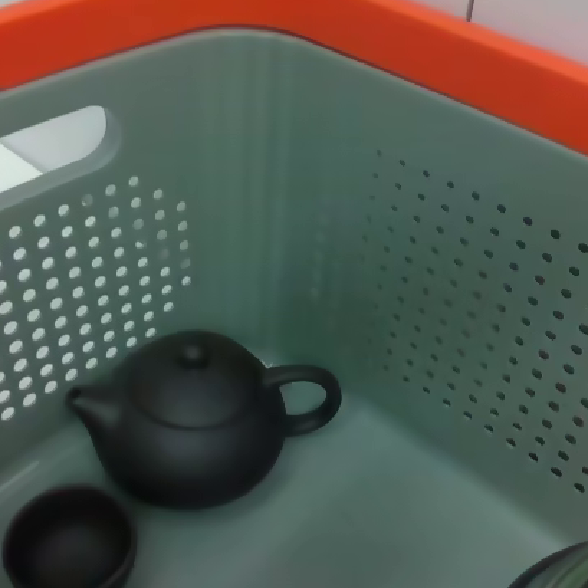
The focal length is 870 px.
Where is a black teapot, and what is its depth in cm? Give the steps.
Position in the image: (189, 423)
Edges: (108, 471), (282, 367)
Size in the image = √((282 - 108)² + (471 - 367)²) = 203 px
True size ≈ 8.1 cm
Distance from the camera = focal length · true size / size in the image = 870 · 8.1 / 203 = 34.7 cm
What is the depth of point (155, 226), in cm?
35.6
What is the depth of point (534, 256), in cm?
29.8
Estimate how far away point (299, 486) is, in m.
0.37
